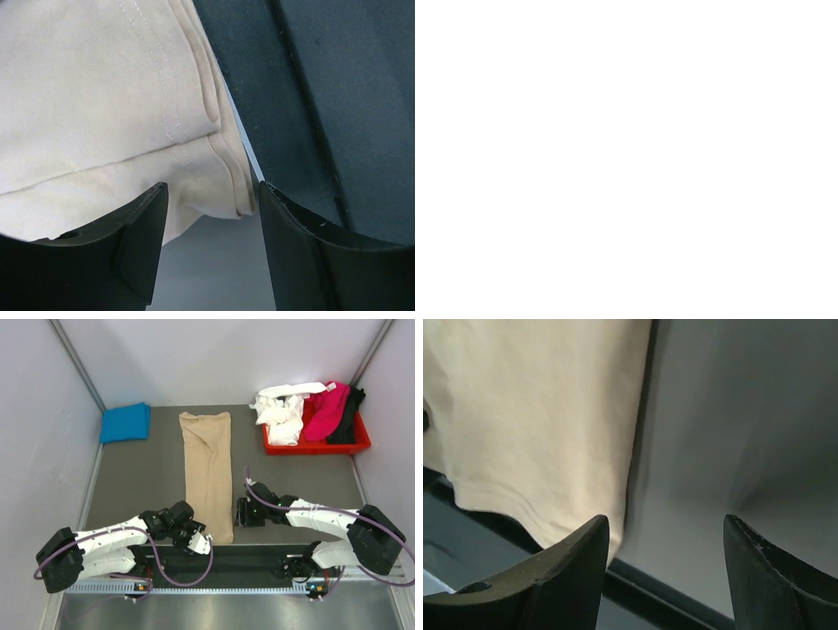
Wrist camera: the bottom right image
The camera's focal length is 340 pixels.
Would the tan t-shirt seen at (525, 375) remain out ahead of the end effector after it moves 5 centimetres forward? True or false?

True.

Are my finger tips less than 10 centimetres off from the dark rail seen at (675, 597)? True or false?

True.

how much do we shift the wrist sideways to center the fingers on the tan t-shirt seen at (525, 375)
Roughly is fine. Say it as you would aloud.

Seven centimetres left.

